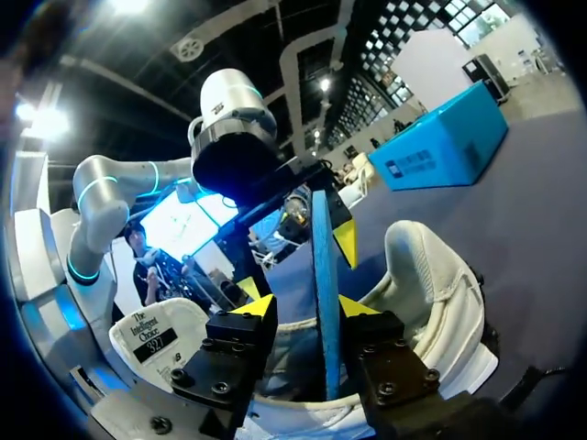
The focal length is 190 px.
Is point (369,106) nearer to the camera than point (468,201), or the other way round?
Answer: point (468,201)
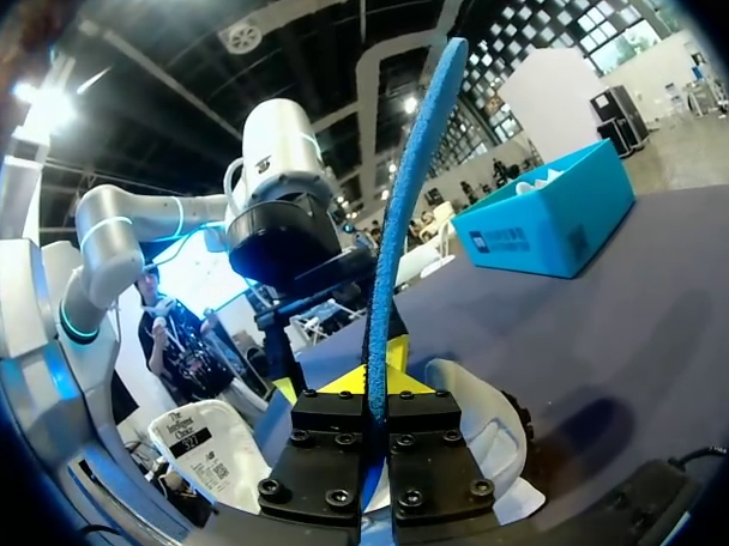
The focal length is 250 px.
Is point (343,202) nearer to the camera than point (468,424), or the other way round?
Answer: point (468,424)
